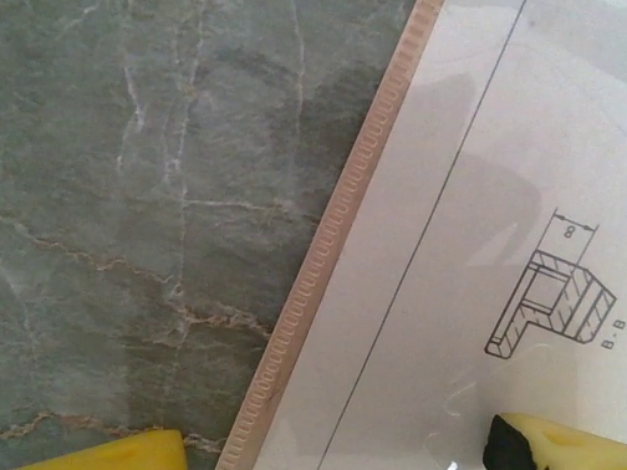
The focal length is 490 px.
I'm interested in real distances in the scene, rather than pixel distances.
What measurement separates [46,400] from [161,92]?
6.4 cm

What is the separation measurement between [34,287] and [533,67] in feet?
0.315

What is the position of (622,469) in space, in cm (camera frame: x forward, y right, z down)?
(6.2, 4.1, 3.1)

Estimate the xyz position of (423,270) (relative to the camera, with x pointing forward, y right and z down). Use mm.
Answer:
(86, 19, 6)

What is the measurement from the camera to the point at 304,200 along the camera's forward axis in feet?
0.280

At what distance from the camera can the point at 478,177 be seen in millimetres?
82

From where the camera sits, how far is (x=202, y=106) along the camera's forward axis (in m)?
0.084

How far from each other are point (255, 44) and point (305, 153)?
0.019m

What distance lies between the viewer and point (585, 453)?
0.216 feet

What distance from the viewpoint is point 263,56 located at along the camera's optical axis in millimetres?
82

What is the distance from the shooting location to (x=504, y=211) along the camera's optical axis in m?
0.083

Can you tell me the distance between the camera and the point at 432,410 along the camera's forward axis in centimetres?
9.0

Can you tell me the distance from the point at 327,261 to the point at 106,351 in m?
0.046

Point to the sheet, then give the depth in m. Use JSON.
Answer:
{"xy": [499, 147], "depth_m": 0.081}

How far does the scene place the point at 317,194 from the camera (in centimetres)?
8.5
